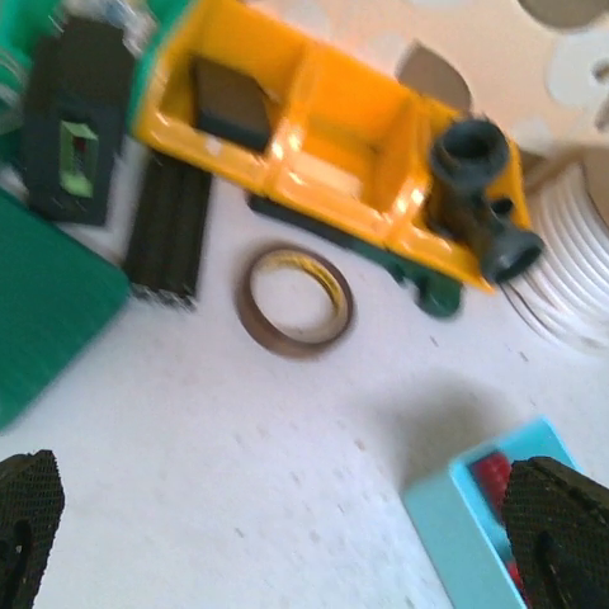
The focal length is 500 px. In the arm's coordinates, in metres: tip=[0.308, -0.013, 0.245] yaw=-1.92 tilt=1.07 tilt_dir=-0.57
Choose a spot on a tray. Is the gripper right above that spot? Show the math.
Tray: pixel (457, 532)
Going straight down, the gripper lands at: (138, 582)
Offset right in the image ≈ 0.189 m
Offset up in the image ≈ 0.030 m
Image right, in the arm's axes = (cos(yaw), sin(yaw)) = (cos(-1.92), sin(-1.92)) = (-0.342, -0.940)
Image up, in the arm's axes = (-sin(yaw), cos(yaw)) = (0.940, -0.342)
Move = offset right × image right + offset up × image up = 0.189 × (-0.342, -0.940) + 0.030 × (0.940, -0.342) = (-0.036, -0.188) m
Target = tip + move = (0.308, -0.013) + (-0.036, -0.188) = (0.272, -0.201) m
Distance to move = √((-0.036)² + (-0.188)²) = 0.191 m
Lined up (within 0.02 m)? 0.191 ≥ 0.02, so no
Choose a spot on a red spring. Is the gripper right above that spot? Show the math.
Red spring: pixel (491, 475)
Going straight down, the gripper lands at: (138, 582)
Offset right in the image ≈ 0.247 m
Offset up in the image ≈ 0.077 m
Image right, in the arm's axes = (cos(yaw), sin(yaw)) = (cos(-1.92), sin(-1.92)) = (-0.342, -0.940)
Image up, in the arm's axes = (-sin(yaw), cos(yaw)) = (0.940, -0.342)
Move = offset right × image right + offset up × image up = 0.247 × (-0.342, -0.940) + 0.077 × (0.940, -0.342) = (-0.012, -0.259) m
Target = tip + move = (0.308, -0.013) + (-0.012, -0.259) = (0.296, -0.272) m
Distance to move = √((-0.012)² + (-0.259)²) = 0.259 m
Lined up (within 0.02 m)? 0.259 ≥ 0.02, so no
